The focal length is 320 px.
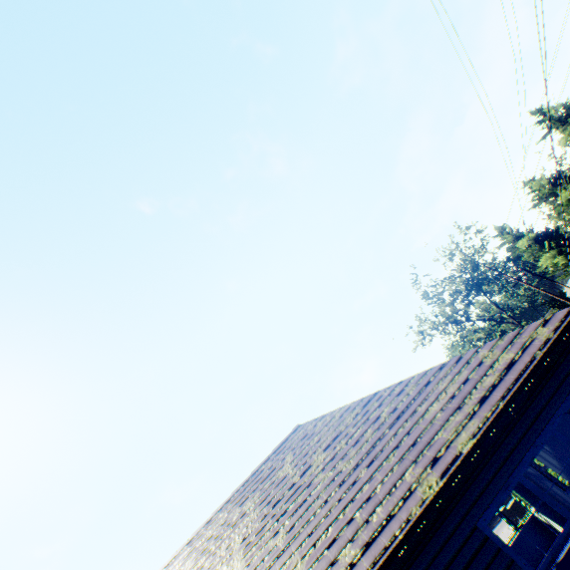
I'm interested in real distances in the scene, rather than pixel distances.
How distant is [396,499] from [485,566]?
4.35 feet

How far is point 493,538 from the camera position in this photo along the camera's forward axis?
4490mm

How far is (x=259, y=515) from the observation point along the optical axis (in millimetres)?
8086

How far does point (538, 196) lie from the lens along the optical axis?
24.4 metres

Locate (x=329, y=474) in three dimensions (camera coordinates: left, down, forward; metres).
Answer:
(-1.03, 4.38, 7.28)

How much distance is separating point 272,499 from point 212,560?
2.05 metres

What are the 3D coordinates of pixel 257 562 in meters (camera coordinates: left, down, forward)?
(0.57, 5.81, 6.58)

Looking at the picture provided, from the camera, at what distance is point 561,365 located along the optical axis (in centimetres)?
556

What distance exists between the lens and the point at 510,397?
529cm

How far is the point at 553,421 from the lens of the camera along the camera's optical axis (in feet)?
16.8

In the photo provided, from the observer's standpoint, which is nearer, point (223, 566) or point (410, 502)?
point (410, 502)

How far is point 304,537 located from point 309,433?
383 centimetres

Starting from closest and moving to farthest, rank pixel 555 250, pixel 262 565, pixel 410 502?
pixel 410 502 → pixel 262 565 → pixel 555 250

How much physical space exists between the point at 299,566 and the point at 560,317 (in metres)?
6.58

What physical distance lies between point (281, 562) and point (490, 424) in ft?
15.3

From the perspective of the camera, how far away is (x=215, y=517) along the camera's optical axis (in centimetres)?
999

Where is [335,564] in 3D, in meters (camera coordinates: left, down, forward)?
(-0.82, 4.51, 5.07)

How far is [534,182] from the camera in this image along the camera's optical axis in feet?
79.1

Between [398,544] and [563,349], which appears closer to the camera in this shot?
[398,544]

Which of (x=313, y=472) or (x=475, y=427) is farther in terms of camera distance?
(x=313, y=472)

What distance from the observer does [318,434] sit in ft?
30.9

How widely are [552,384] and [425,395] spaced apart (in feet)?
7.63

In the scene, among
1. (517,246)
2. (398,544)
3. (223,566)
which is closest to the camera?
(398,544)
